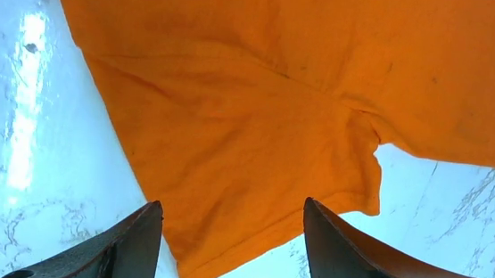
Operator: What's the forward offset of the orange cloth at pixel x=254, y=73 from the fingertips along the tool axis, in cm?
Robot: Approx. 9.8 cm.
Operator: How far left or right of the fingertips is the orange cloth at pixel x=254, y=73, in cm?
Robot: 1.4 cm to the right.
